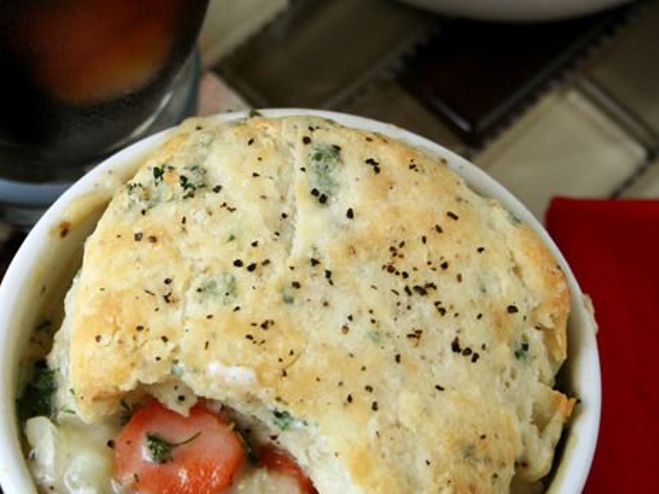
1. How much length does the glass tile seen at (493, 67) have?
About 1.9 inches, I think.
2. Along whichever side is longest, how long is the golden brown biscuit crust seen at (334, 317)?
It's about 3.4 inches long.
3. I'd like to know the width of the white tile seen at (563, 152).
Roughly 0.9 inches.
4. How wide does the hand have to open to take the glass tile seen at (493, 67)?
roughly 0.9 inches
